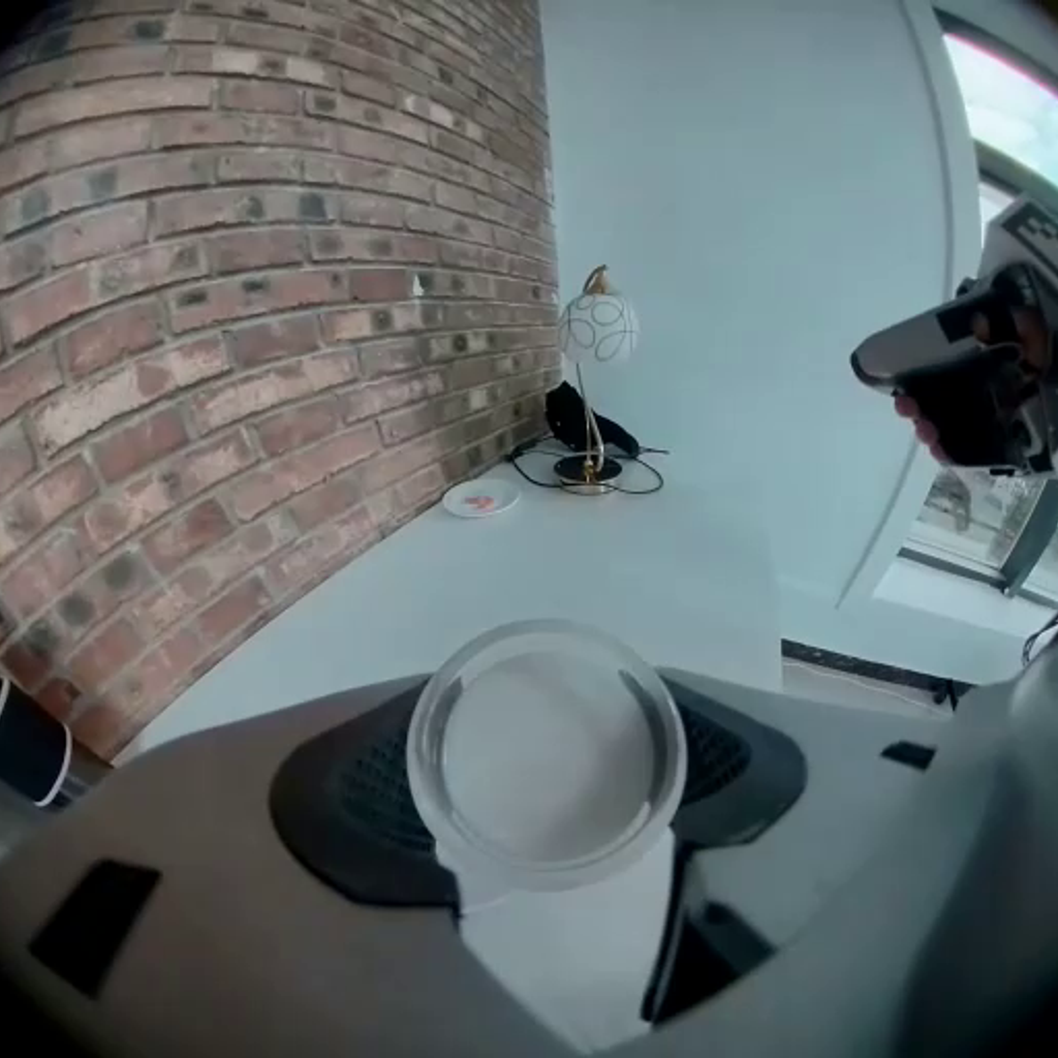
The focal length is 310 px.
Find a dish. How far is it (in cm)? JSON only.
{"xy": [478, 499], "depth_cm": 59.5}
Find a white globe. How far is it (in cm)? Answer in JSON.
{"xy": [598, 327], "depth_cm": 41.1}
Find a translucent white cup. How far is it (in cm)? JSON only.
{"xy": [544, 751], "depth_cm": 8.7}
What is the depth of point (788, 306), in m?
0.544
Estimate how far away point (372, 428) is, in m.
0.442
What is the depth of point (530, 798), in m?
0.077
